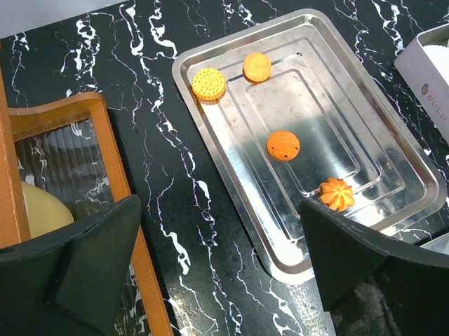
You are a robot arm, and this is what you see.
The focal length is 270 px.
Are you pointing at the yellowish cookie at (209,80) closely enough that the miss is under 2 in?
no
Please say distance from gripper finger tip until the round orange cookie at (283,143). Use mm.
233 mm
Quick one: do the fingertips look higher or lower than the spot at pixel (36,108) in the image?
lower
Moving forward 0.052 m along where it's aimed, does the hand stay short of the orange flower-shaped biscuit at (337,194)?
yes
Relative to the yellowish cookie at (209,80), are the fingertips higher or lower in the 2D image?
lower
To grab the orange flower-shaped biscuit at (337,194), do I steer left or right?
right
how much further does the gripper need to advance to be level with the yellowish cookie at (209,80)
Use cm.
26.4 cm
